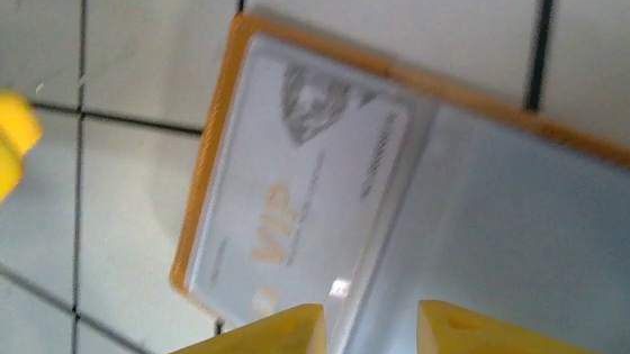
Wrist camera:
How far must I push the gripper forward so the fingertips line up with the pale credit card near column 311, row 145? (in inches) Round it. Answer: In the pointing direction, the distance still to close between the jaws and the pale credit card near column 311, row 145 is 2 in.
